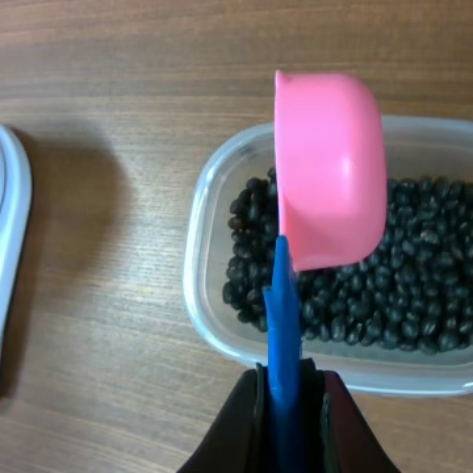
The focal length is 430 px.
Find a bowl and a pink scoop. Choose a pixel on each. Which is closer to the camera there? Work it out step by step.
Bowl: pixel (436, 146), depth ≈ 19.4 cm
Pink scoop: pixel (329, 126), depth ≈ 12.4 cm
Compare the depths: 12.4 < 19.4
Closer to the camera: pink scoop
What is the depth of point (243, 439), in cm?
6.4
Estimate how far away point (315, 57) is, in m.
0.29
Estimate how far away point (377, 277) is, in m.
0.23
